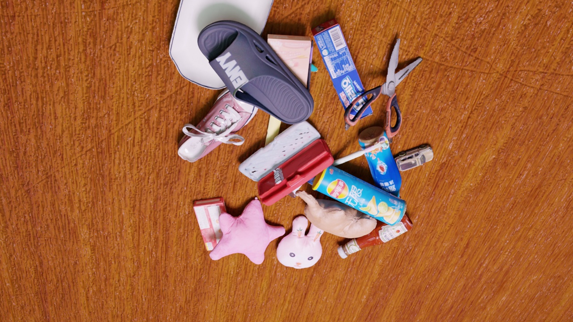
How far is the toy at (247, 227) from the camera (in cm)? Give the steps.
Edges: (210, 257), (285, 230)
Real span across the line of sight ≈ 20.3 cm
Apparent span = √((285 − 210)² + (257 − 230)²) = 80 px
Focal length ≈ 410 px
Distance from the camera = focal length × real span / apparent span = 410 × 20.3 / 80 = 104.0 cm
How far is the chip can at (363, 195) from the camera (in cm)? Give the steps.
Edges: (316, 175), (403, 216)
Real span across the line of sight ≈ 22.3 cm
Apparent span = √((403 − 316)² + (216 − 175)²) = 96 px
Distance from the camera = focal length × real span / apparent span = 410 × 22.3 / 96 = 95.2 cm
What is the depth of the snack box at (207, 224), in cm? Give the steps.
Edges: (196, 200), (211, 250)
Real span across the line of sight ≈ 13.6 cm
Apparent span = √((211 − 196)² + (250 − 200)²) = 52 px
Distance from the camera = focal length × real span / apparent span = 410 × 13.6 / 52 = 107.2 cm
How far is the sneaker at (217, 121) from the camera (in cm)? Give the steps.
Edges: (184, 160), (247, 104)
Real span across the line of sight ≈ 18.2 cm
Apparent span = √((247 − 184)² + (160 − 104)²) = 84 px
Distance from the camera = focal length × real span / apparent span = 410 × 18.2 / 84 = 88.8 cm
